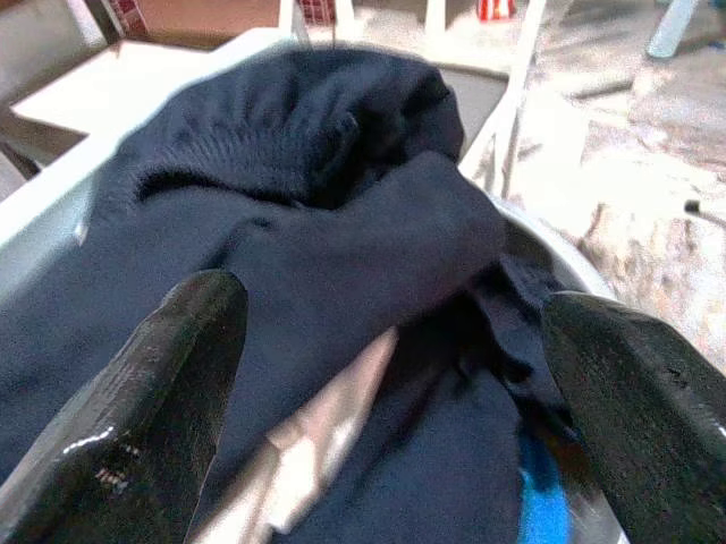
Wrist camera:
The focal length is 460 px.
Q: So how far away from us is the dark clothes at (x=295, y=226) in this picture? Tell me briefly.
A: About 15.7 cm.
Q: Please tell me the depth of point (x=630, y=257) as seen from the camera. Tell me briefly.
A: That's 98.5 cm.
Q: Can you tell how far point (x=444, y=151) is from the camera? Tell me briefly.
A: That's 27.6 cm.
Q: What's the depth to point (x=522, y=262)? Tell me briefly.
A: About 25.2 cm from the camera.
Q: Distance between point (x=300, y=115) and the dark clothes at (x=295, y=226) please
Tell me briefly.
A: ~10.1 cm
